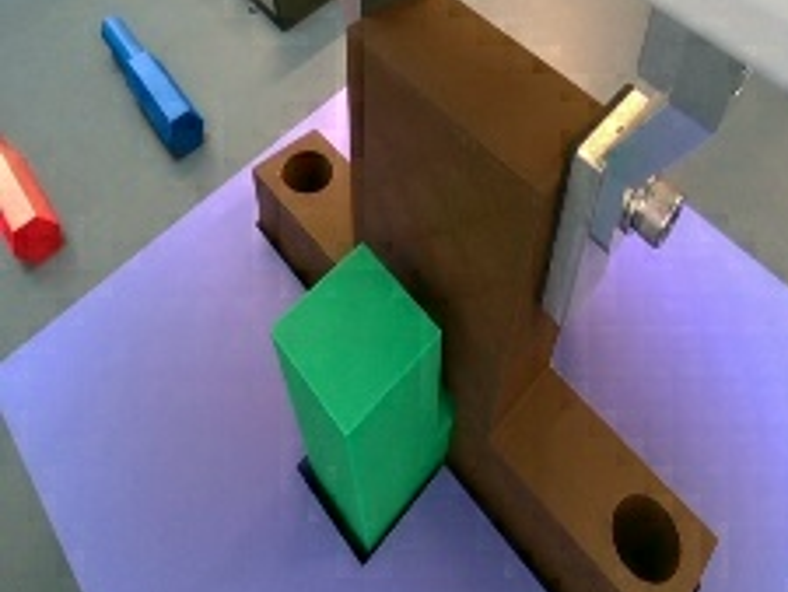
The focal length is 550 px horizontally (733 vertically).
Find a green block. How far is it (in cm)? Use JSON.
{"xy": [358, 362], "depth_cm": 12.9}
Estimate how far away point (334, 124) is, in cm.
24.6
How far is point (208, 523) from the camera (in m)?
0.170
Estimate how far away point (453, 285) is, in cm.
14.8
